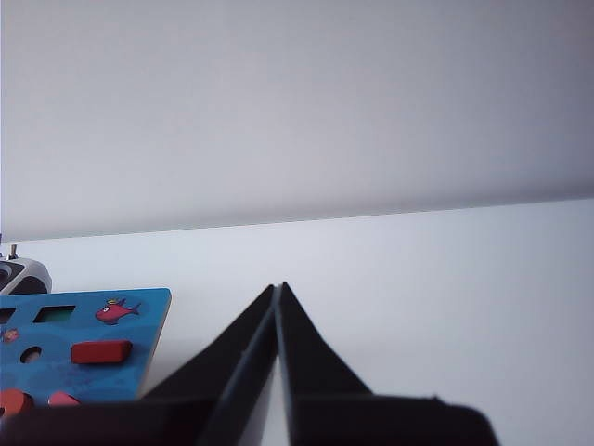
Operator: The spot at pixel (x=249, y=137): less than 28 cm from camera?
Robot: no
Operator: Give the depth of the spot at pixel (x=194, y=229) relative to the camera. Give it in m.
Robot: 0.626 m
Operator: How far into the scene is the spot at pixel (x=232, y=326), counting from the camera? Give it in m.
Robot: 0.108 m
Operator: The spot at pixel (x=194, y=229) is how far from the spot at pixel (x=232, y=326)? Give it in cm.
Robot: 53.7 cm
